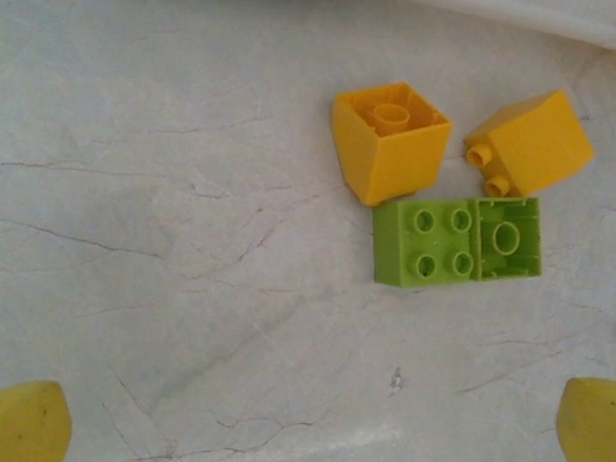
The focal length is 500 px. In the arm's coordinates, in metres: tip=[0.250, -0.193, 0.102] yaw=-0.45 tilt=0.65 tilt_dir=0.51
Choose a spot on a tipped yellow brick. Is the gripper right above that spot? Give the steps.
Tipped yellow brick: at (528, 142)
Where the gripper would land: (212, 336)
Gap right in the picture ≈ 0.118 m
Gap up in the picture ≈ 0.073 m
Picture right, in the arm's axes = (cos(yaw), sin(yaw)) = (cos(-0.45), sin(-0.45)) = (0.900, -0.435)
Picture up, in the arm's axes = (-sin(yaw), cos(yaw)) = (0.435, 0.900)
Move = gap right * picture right + gap up * picture up = 0.118 * (0.900, -0.435) + 0.073 * (0.435, 0.900) = (0.138, 0.014) m
Goal = tip + move = (0.250, -0.193) + (0.138, 0.014) = (0.388, -0.179) m
Length of the move = sqrt(0.138^2 + 0.014^2) = 0.139 m
Lined up (within 0.02 m)? 0.139 >= 0.02, so no
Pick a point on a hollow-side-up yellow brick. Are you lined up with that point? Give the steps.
Hollow-side-up yellow brick: at (392, 142)
Where the gripper would land: (212, 336)
Gap right in the picture ≈ 0.053 m
Gap up in the picture ≈ 0.065 m
Picture right, in the arm's axes = (cos(yaw), sin(yaw)) = (cos(-0.45), sin(-0.45)) = (0.900, -0.435)
Picture up, in the arm's axes = (-sin(yaw), cos(yaw)) = (0.435, 0.900)
Move = gap right * picture right + gap up * picture up = 0.053 * (0.900, -0.435) + 0.065 * (0.435, 0.900) = (0.076, 0.035) m
Goal = tip + move = (0.250, -0.193) + (0.076, 0.035) = (0.326, -0.158) m
Length of the move = sqrt(0.076^2 + 0.035^2) = 0.084 m
Lined up (within 0.02 m)? 0.084 >= 0.02, so no
